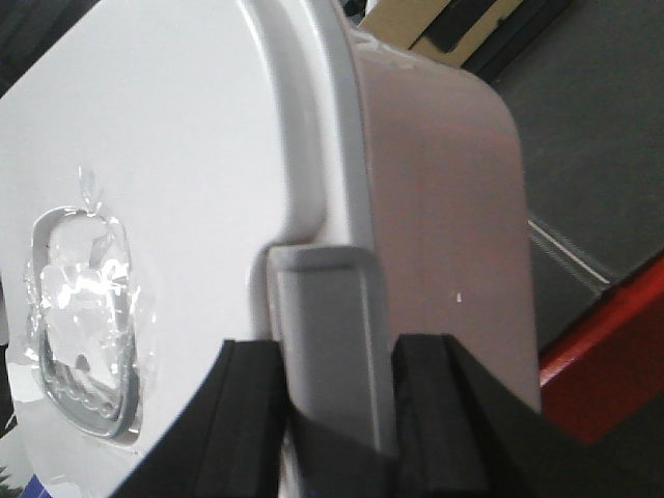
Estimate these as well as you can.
> the bin seen at <446, 208> or pixel <324, 402> nearer to camera
pixel <324, 402>
> Camera distance of pixel <448, 411>?
0.083 m
> Which is more close to camera, pixel <67, 71> or pixel <195, 461>?
pixel <195, 461>
> Between pixel <74, 244> and pixel <291, 265>, which is at greater depth?
pixel <74, 244>
> the depth at pixel <50, 281>?
0.199 m
> For the log: distance between the bin seen at <446, 208> and pixel <448, 411>?
0.073 m
